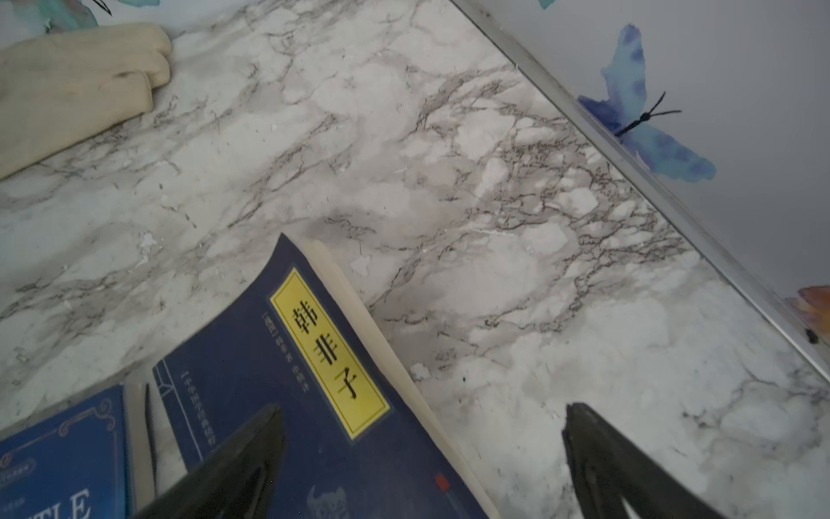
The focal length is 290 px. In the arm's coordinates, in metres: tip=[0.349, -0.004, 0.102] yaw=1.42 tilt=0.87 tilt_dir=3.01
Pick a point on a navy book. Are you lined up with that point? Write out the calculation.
Navy book: pixel (314, 404)
Spot straight below the gripper: (420, 413)
Gap right in the picture ≈ -0.058 m
Gap up in the picture ≈ 0.002 m
Picture right, in the arm's axes = (cos(yaw), sin(yaw)) = (cos(1.42), sin(1.42)) = (0.150, 0.989)
Picture up, in the arm's axes = (-sin(yaw), cos(yaw)) = (-0.989, 0.150)
Move = gap right × picture right + gap up × picture up = -0.058 × (0.150, 0.989) + 0.002 × (-0.989, 0.150) = (-0.011, -0.057) m
Goal = tip + move = (0.349, -0.004) + (-0.011, -0.057) = (0.338, -0.061) m
Length of the move = √((-0.011)² + (-0.057)²) = 0.058 m
Lined up (within 0.02 m)? 0.058 ≥ 0.02, so no
